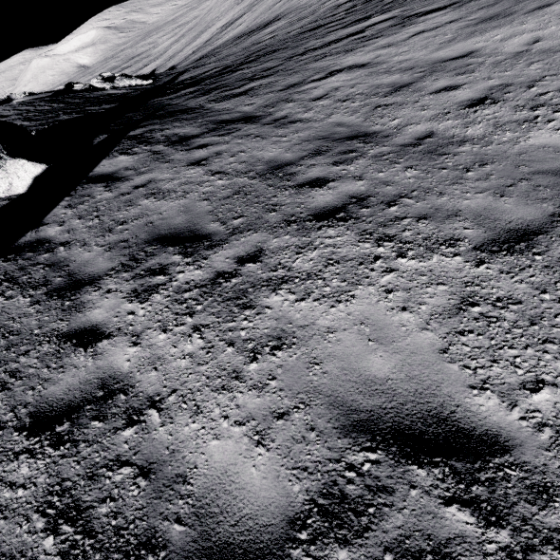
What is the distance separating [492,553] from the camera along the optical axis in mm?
1941

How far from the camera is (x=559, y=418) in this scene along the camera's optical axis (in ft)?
7.63

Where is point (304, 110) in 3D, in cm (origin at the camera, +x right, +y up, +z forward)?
(65, 461, 827)

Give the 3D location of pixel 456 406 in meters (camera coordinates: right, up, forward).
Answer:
(1.42, -1.02, 2.50)

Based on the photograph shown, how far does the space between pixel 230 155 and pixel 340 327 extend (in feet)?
17.8

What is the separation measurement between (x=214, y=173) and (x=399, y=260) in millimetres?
4535

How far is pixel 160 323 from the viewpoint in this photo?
3721 millimetres

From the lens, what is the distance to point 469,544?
1986 mm

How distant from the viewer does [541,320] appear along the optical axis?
2.82 metres

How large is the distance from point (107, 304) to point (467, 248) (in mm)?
4615

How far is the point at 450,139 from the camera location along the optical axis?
5.43m

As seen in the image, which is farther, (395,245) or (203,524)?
(395,245)

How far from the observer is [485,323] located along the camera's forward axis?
291 centimetres

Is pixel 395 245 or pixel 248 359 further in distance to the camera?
pixel 395 245

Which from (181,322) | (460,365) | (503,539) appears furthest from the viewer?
(181,322)

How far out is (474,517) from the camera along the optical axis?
2.06 meters

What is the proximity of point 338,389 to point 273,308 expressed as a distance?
1157 millimetres

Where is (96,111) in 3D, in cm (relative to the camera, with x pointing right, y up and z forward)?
(-942, 863, 1522)

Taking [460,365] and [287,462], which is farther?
[460,365]

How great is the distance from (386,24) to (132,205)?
491 inches

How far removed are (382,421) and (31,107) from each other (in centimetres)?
2572

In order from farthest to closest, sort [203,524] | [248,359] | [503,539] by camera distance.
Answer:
[248,359] > [203,524] > [503,539]

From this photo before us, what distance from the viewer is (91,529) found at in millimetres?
2367
